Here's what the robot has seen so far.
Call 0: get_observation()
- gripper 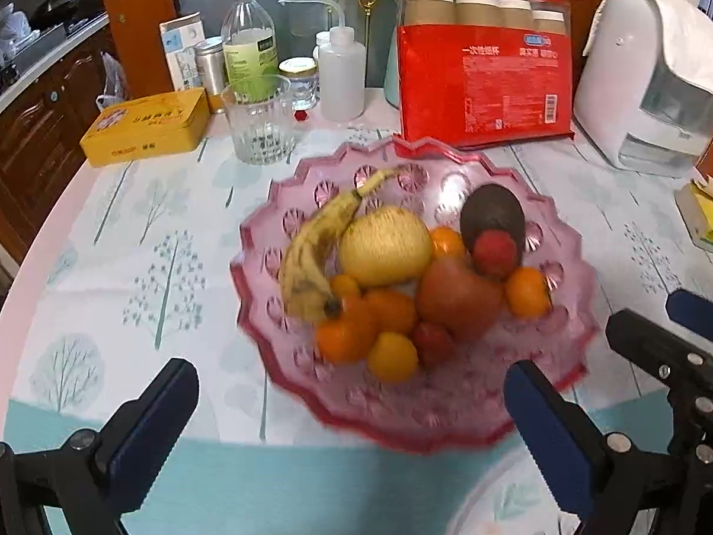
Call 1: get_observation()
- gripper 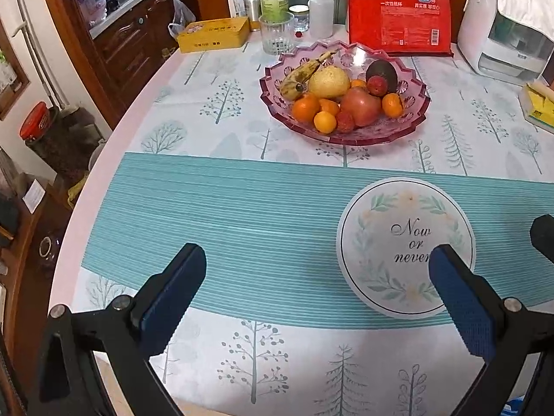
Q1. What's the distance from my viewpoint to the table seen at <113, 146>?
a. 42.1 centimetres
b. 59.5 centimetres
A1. a.

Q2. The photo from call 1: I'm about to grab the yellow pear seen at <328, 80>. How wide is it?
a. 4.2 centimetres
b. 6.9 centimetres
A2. b.

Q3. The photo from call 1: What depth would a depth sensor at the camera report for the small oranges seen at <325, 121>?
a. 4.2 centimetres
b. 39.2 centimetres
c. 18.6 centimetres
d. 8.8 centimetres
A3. b.

